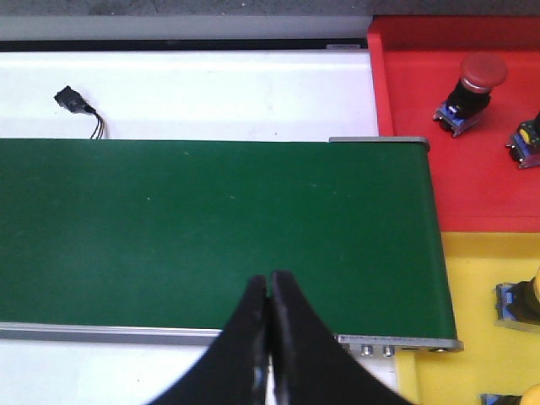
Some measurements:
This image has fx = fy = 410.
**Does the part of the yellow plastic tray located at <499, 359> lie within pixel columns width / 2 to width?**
Yes

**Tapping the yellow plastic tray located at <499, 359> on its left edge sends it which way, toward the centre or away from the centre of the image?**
Away from the centre

